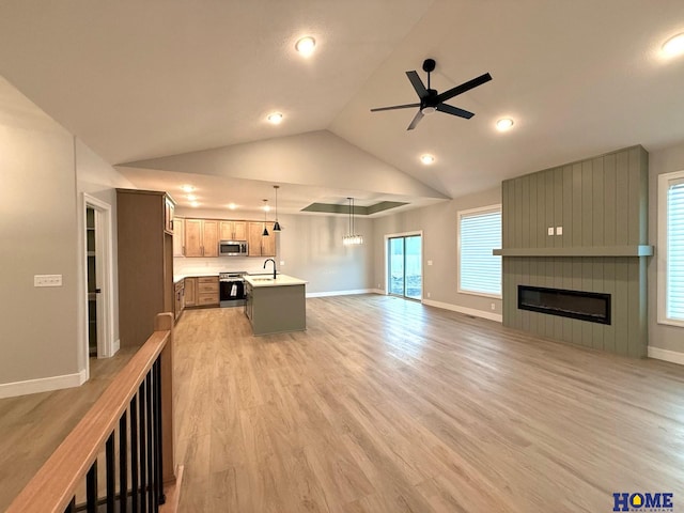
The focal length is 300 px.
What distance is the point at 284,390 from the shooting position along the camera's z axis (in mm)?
3076

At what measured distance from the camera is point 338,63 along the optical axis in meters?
3.21

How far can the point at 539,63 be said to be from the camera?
309 centimetres

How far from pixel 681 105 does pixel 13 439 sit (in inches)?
271

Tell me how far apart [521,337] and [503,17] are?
442 centimetres

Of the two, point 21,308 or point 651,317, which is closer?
point 21,308

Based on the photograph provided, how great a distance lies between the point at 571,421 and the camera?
2.48m

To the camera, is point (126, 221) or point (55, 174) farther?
point (126, 221)

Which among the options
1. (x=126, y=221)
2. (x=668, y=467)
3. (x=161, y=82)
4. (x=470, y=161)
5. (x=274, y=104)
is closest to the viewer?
(x=668, y=467)

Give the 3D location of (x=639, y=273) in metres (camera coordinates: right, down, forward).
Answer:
(3.93, 0.22, 3.93)

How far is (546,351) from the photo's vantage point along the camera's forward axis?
13.9ft

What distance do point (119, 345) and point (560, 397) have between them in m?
5.49

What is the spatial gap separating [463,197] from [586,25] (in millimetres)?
4230

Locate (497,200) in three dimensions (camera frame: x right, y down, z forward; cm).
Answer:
(312, -113, 597)

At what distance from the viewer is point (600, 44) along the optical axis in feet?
9.04

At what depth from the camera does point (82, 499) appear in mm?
1784

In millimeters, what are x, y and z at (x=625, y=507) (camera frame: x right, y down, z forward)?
(1613, 1425, 1693)

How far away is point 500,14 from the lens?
2.74m

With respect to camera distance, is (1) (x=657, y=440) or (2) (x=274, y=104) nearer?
(1) (x=657, y=440)

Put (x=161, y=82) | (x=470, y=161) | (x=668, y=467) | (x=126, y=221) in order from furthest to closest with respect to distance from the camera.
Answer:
(x=470, y=161) > (x=126, y=221) > (x=161, y=82) > (x=668, y=467)

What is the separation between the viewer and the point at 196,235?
25.5ft

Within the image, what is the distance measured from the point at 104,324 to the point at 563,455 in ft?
16.7

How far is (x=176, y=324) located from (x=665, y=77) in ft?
25.4
